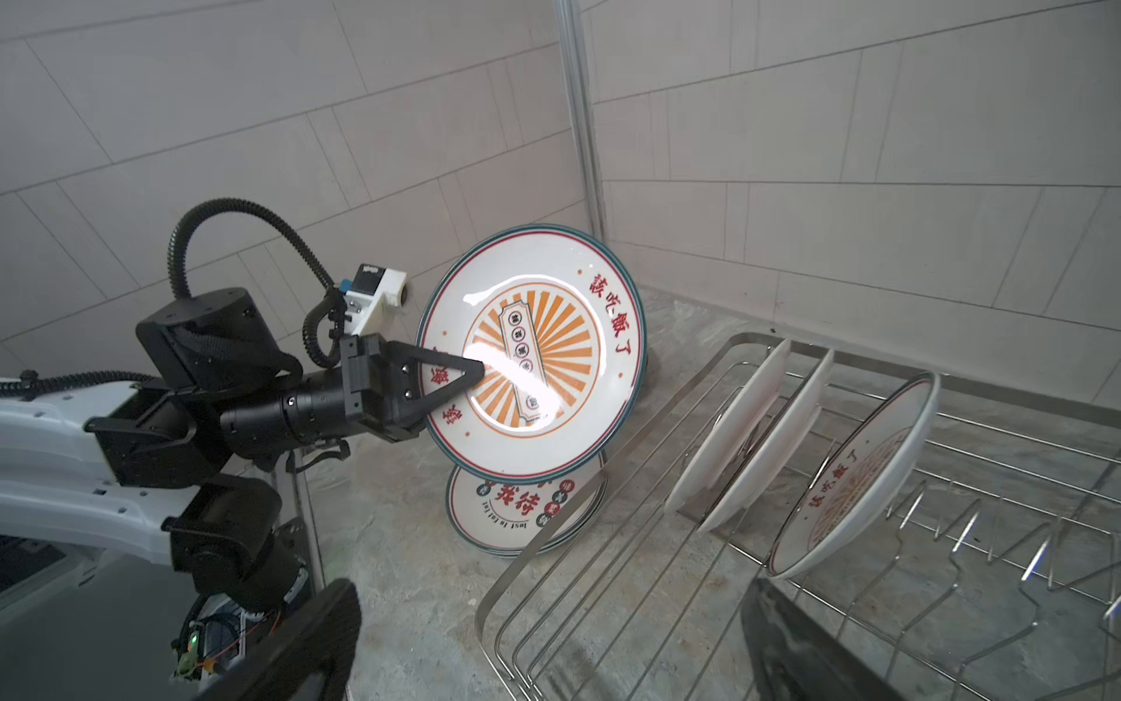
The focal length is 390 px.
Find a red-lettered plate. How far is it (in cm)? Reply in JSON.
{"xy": [535, 308], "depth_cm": 34.1}
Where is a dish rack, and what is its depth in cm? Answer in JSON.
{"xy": [971, 597], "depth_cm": 30.6}
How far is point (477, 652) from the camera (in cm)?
36.3
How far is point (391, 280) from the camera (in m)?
0.36
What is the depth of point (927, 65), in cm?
40.2
